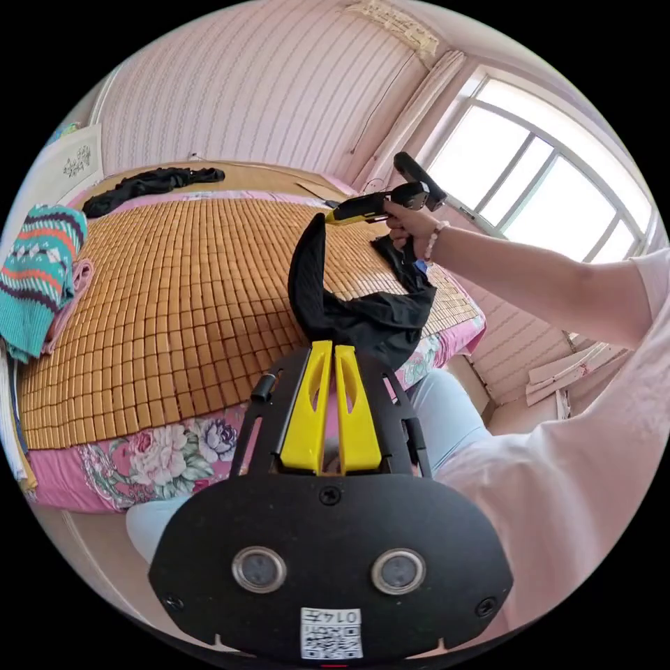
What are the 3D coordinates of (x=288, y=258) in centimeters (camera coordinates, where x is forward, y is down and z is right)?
(60.4, -27.4, -16.1)

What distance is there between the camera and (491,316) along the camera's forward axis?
151.8 cm

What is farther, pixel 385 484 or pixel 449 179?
pixel 449 179

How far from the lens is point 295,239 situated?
0.684 meters

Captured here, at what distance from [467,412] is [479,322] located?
0.850m

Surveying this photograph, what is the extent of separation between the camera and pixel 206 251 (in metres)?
0.473

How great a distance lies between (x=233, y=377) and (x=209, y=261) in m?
0.362

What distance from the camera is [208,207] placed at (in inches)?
24.20

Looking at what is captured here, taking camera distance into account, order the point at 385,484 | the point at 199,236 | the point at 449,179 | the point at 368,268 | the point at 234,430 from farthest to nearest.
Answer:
1. the point at 449,179
2. the point at 368,268
3. the point at 199,236
4. the point at 234,430
5. the point at 385,484

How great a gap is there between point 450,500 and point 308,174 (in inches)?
89.21

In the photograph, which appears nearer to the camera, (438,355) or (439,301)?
(438,355)

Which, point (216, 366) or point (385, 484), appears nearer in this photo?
point (385, 484)

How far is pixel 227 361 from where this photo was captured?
1.110 ft

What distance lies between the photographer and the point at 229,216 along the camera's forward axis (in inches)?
24.59

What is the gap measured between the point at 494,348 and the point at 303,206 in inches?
79.64

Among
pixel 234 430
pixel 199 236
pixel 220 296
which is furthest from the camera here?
pixel 199 236

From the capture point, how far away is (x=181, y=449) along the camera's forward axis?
0.224m

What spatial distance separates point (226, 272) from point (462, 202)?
2333mm

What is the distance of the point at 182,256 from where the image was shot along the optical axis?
1.394 ft

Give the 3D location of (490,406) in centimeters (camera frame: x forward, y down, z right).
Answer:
(162.0, 68.1, 161.3)

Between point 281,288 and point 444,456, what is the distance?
0.560 meters

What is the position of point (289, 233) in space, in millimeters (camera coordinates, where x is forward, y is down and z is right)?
(696, -427, -187)

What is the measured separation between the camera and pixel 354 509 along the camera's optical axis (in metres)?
0.043
